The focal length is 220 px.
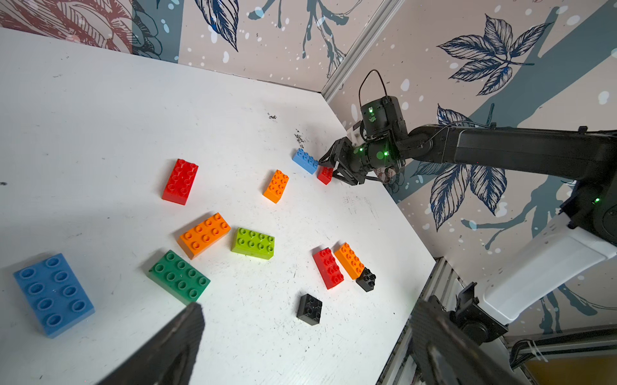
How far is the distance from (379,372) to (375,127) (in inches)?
16.32

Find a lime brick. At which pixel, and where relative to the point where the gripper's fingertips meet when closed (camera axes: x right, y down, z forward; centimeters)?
(254, 243), offset (-8.3, 3.1, 24.7)

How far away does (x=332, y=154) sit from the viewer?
20.05 inches

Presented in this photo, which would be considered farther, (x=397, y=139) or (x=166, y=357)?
(x=397, y=139)

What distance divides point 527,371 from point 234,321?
35.18 inches

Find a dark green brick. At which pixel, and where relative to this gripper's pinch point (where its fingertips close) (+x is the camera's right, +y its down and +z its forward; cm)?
(179,276), offset (-15.5, 5.0, 16.7)

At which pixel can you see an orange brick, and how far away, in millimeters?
(204, 233), 306 millimeters

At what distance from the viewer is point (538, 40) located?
0.49 metres

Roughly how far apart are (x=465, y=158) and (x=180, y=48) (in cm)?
62.2

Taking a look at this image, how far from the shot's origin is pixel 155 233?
0.949ft

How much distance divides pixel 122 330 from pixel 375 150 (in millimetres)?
448

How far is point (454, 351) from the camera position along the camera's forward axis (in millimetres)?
69

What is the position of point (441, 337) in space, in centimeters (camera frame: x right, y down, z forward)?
(4.7, 4.9, 7.6)

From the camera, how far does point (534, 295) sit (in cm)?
34.8

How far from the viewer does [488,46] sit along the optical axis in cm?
55.5

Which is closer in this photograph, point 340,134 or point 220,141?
point 220,141

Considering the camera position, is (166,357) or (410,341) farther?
(410,341)

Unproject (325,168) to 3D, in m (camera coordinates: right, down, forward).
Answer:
(0.047, -0.047, 0.562)

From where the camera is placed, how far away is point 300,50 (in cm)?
69.3

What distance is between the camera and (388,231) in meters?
0.63
